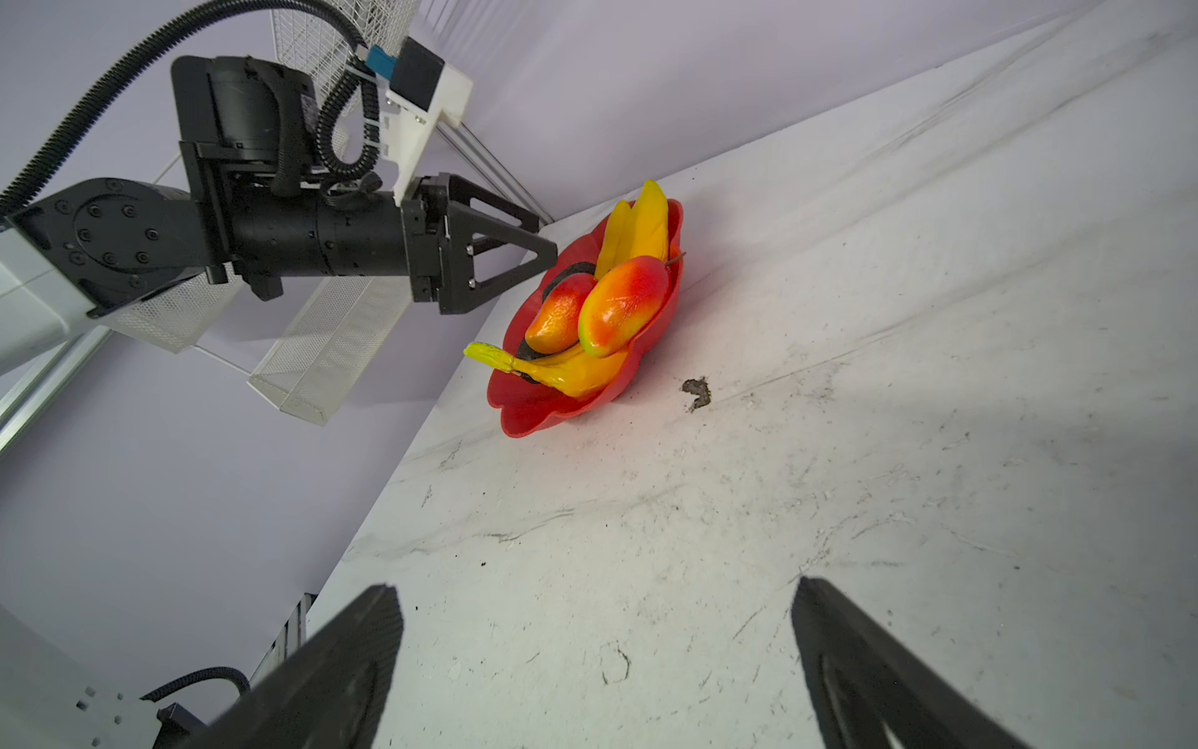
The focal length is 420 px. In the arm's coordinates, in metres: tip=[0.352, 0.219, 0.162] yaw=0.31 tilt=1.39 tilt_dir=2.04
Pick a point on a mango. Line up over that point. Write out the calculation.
Mango: pixel (626, 300)
Where the gripper would land: (832, 721)
Offset right in the picture ≈ -0.021 m
Offset up in the picture ≈ 0.214 m
Picture right, in the arm's axes = (cos(yaw), sin(yaw)) = (cos(0.31), sin(0.31)) = (0.952, 0.305)
Picture up, in the arm's axes = (-sin(yaw), cos(yaw)) = (-0.305, 0.952)
Move = offset right × picture right + offset up × picture up = -0.021 × (0.952, 0.305) + 0.214 × (-0.305, 0.952) = (-0.085, 0.197) m
New position = tip + move = (0.352, 0.219) + (-0.085, 0.197) = (0.267, 0.416) m
Distance to move = √((-0.085)² + 0.197²) = 0.215 m
Lined up to begin with (within 0.02 m)? 0.215 ≥ 0.02, so no
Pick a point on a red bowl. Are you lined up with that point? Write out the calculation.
Red bowl: pixel (534, 407)
Where the gripper would land: (832, 721)
Offset right in the picture ≈ -0.154 m
Offset up in the picture ≈ 0.227 m
Picture right, in the arm's axes = (cos(yaw), sin(yaw)) = (cos(0.31), sin(0.31)) = (0.952, 0.305)
Picture up, in the arm's axes = (-sin(yaw), cos(yaw)) = (-0.305, 0.952)
Move = offset right × picture right + offset up × picture up = -0.154 × (0.952, 0.305) + 0.227 × (-0.305, 0.952) = (-0.216, 0.169) m
New position = tip + move = (0.352, 0.219) + (-0.216, 0.169) = (0.136, 0.388) m
Distance to move = √((-0.216)² + 0.169²) = 0.274 m
Lined up (within 0.02 m)? 0.274 ≥ 0.02, so no
